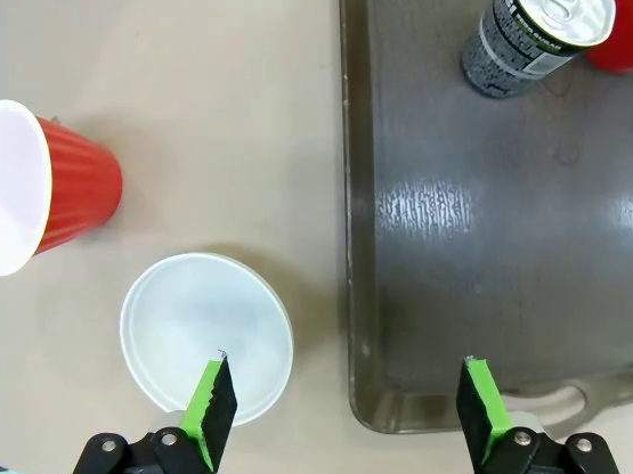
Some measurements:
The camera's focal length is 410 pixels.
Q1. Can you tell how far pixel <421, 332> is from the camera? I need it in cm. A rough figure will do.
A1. The distance between the lens and pixel <421, 332> is 28 cm.

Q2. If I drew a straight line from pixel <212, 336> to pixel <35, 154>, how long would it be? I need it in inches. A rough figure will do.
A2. A straight line from pixel <212, 336> to pixel <35, 154> would be 7 in long.

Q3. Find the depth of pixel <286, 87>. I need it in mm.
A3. Pixel <286, 87> is at a depth of 269 mm.

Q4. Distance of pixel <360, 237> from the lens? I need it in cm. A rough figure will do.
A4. In this image, the depth of pixel <360, 237> is roughly 26 cm.

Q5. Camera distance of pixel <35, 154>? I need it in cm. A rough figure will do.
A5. Along the camera's viewing axis, pixel <35, 154> is 18 cm out.

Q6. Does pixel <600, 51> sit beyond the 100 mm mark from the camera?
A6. Yes.

